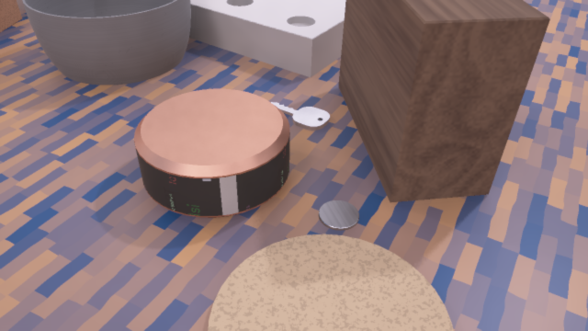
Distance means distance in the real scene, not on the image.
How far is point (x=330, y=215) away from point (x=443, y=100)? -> 3.2 inches
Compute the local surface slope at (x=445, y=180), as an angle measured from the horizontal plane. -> 90 deg
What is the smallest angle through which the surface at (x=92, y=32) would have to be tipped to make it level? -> 88 deg
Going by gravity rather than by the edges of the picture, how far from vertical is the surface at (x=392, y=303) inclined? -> 90 deg
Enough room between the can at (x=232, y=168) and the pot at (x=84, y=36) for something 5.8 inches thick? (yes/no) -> no
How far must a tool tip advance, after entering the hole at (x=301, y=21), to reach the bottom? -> 0.2 inches
